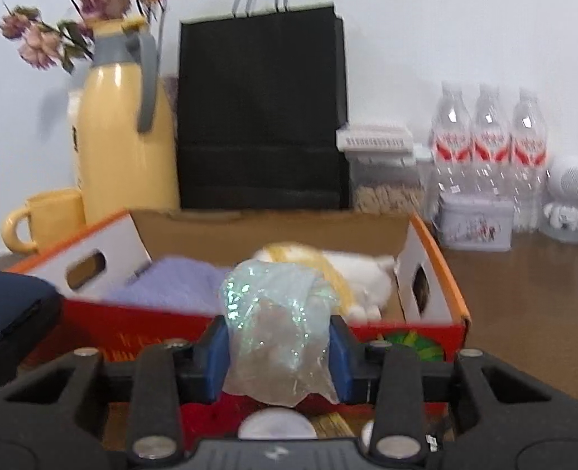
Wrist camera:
Am I right that the point at (398,263) is closer to the camera than the point at (64,112), or not?
[a] Yes
[b] No
Answer: [a]
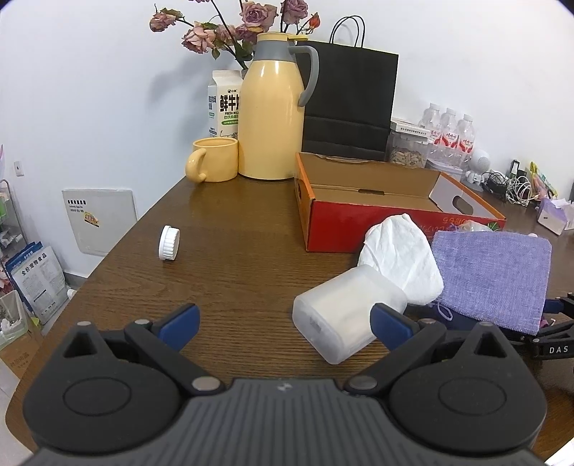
Am I right that the point at (288,268) is closer to the camera than the point at (352,307), or not?
[a] Yes
[b] No
Answer: [b]
